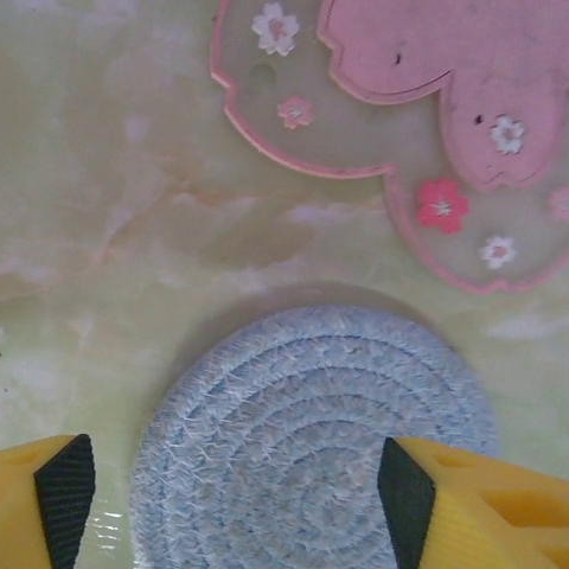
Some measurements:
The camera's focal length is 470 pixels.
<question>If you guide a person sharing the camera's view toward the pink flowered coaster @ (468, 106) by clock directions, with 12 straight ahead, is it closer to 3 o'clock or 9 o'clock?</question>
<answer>3 o'clock.</answer>
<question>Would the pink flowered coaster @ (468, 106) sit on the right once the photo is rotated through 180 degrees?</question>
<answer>No.</answer>
